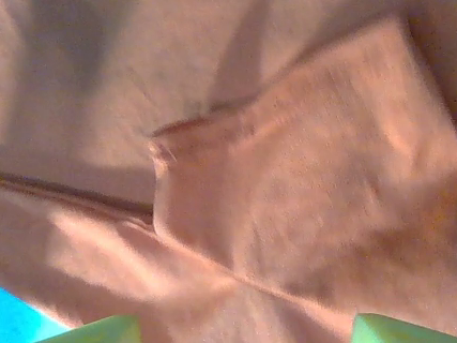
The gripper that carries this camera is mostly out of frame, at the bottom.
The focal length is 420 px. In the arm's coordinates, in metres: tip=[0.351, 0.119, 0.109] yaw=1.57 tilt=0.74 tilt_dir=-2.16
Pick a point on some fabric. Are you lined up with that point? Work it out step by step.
Fabric: at (323, 166)
Spot straight below the gripper: (391, 249)
Gap right in the image ≈ -0.031 m
Gap up in the image ≈ 0.033 m
Image right, in the arm's axes = (cos(yaw), sin(yaw)) = (cos(1.57), sin(1.57)) = (0.001, 1.000)
Image up, in the arm's axes = (-sin(yaw), cos(yaw)) = (-1.000, 0.001)
Move = gap right × image right + gap up × image up = -0.031 × (0.001, 1.000) + 0.033 × (-1.000, 0.001) = (-0.033, -0.031) m
Target = tip + move = (0.351, 0.119) + (-0.033, -0.031) = (0.318, 0.088) m
Distance to move = √((-0.033)² + (-0.031)²) = 0.045 m
Lined up (within 0.02 m)? 0.045 ≥ 0.02, so no
